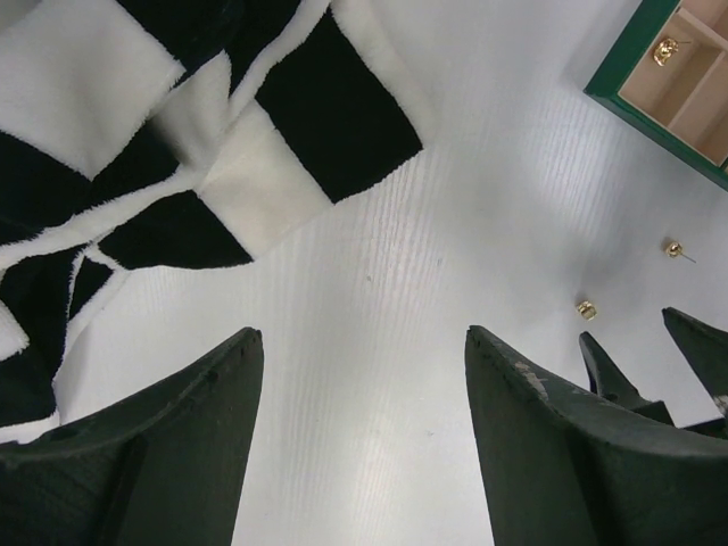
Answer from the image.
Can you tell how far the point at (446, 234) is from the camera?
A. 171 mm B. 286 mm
B. 286 mm
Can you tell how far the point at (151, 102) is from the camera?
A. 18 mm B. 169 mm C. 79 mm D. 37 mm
B. 169 mm
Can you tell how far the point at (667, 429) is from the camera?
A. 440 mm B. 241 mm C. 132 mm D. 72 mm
D. 72 mm
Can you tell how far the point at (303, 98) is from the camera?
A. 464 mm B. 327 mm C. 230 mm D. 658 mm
C. 230 mm
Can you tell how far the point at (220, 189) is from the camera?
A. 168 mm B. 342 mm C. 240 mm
C. 240 mm
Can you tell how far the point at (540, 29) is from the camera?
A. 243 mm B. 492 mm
A. 243 mm
